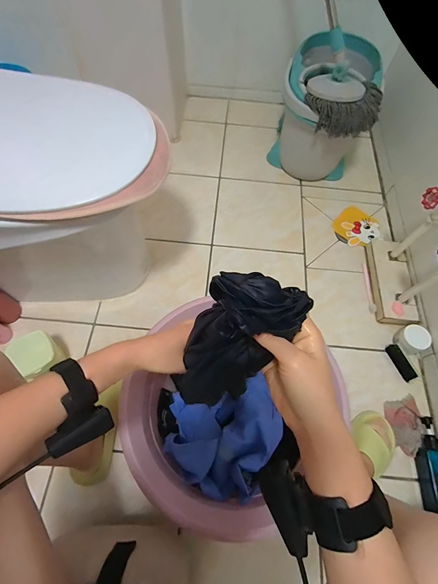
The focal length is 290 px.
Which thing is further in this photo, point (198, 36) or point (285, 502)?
point (198, 36)

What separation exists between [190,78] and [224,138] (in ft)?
1.18

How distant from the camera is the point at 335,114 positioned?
82.1 cm

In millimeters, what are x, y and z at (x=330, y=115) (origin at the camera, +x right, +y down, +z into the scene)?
(316, -502, 825)

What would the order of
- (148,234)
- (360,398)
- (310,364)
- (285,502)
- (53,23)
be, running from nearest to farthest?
(310,364)
(285,502)
(360,398)
(148,234)
(53,23)

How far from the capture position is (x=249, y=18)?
1.15 m

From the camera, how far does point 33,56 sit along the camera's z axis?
113.8 cm

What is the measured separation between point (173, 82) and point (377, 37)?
81.0 centimetres

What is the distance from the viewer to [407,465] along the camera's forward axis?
0.71 metres

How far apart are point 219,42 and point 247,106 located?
10.13 inches

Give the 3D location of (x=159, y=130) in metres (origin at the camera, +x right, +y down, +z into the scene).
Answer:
(-0.114, -0.306, 0.552)

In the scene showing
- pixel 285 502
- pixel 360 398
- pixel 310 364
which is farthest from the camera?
pixel 360 398

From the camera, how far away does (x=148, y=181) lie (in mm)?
515

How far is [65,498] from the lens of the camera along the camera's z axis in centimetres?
64.7

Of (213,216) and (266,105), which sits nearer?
(213,216)

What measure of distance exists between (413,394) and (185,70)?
1483mm

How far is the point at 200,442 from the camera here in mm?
592

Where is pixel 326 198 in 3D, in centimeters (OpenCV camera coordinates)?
(40.6, -35.4, 110.1)

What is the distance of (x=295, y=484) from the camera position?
27.1 cm

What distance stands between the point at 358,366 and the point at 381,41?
1197 millimetres

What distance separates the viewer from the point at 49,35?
111.5 cm

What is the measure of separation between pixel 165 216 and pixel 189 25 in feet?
2.60
